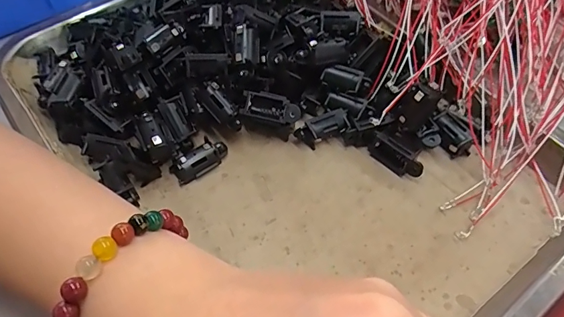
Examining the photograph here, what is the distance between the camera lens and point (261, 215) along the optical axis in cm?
25.2

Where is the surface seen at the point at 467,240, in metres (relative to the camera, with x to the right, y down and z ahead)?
(0.105, 0.047, 0.242)

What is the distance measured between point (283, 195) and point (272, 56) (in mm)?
88

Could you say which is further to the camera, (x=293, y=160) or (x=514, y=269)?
(x=293, y=160)

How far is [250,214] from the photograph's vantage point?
0.25 meters

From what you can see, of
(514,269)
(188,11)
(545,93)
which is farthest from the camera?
(188,11)

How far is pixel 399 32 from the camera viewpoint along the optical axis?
27.6 cm

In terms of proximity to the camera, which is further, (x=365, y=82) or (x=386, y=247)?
(x=365, y=82)

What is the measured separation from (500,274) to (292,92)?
0.528 feet

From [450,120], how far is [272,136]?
0.12m

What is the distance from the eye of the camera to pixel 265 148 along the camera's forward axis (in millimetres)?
278

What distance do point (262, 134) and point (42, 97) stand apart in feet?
0.47

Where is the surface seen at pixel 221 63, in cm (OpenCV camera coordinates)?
(-3.8, -5.9, 26.7)

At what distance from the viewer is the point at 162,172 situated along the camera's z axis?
0.27 m

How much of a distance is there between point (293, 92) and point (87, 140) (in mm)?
132

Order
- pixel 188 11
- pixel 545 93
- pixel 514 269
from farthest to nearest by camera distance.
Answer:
pixel 188 11 > pixel 545 93 > pixel 514 269

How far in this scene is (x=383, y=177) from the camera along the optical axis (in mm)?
264

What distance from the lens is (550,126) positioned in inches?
10.13

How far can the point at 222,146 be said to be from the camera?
0.888 ft

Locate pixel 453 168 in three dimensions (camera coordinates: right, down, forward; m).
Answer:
(0.108, 0.007, 0.268)

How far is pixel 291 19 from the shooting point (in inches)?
11.51

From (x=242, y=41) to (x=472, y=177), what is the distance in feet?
0.54

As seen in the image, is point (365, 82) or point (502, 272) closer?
point (502, 272)
